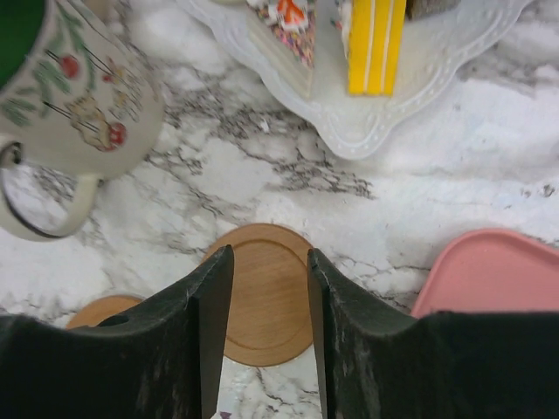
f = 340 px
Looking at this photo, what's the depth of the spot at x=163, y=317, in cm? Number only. 7.5
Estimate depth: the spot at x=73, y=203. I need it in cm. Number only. 23.2
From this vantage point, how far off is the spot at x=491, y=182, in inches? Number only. 8.4
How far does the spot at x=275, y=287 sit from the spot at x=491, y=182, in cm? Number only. 15.1
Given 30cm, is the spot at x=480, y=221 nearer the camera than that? Yes.
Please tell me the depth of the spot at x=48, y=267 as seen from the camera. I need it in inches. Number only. 10.1
